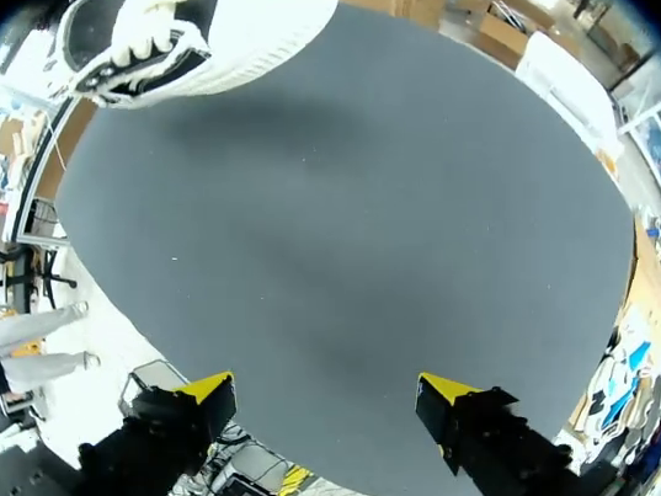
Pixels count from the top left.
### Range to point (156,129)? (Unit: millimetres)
333 mm or so.

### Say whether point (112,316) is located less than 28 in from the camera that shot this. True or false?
False

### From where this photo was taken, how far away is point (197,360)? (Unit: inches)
Approximately 10.9 in.

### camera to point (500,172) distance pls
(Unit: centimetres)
It's 27.6 cm away.

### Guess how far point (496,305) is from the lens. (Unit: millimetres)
257 mm or so.

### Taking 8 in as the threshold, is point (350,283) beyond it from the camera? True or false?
True

